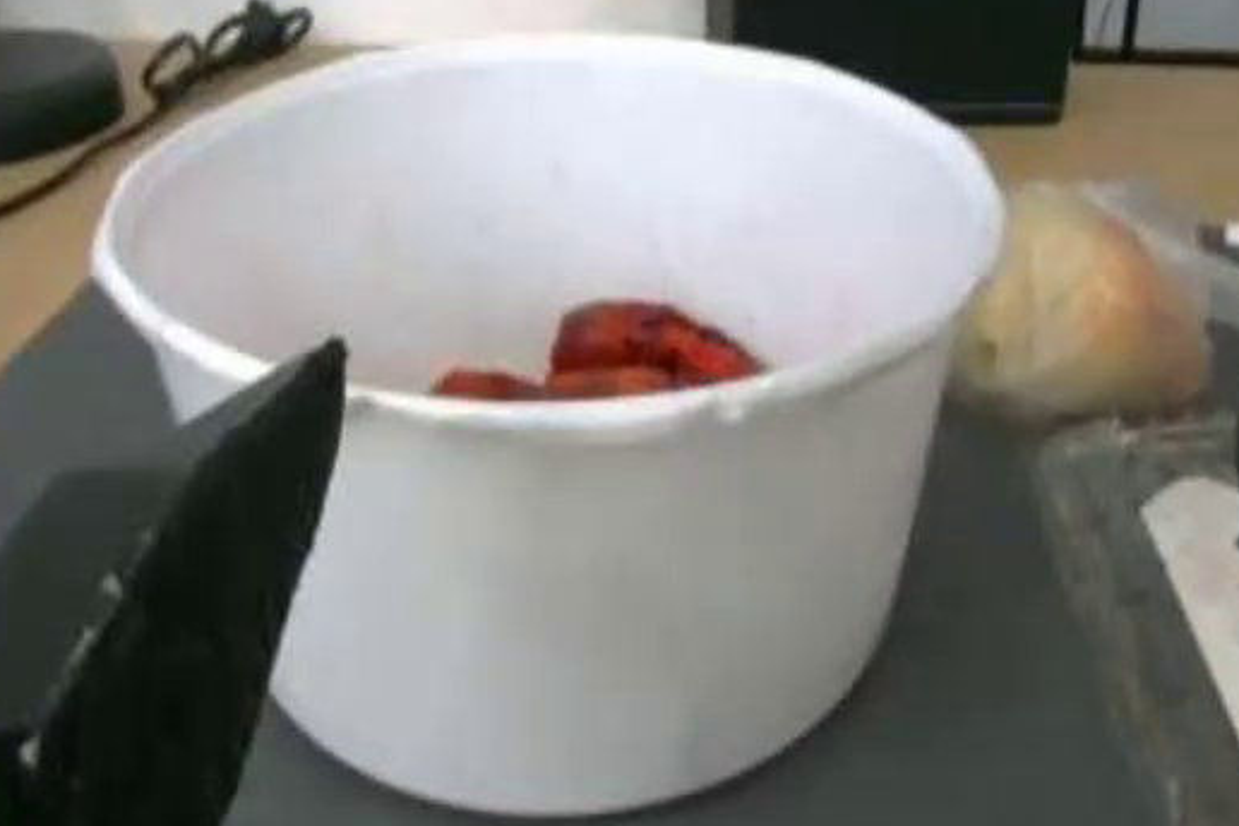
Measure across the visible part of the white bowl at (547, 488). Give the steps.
Actual span ~ 21.3 cm
Edge pixels: (547, 39), (547, 812)
Span in the image = 812 - 39 = 773 px
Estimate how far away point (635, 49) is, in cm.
39.9
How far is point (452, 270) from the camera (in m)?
0.40
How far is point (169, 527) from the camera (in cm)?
9.0
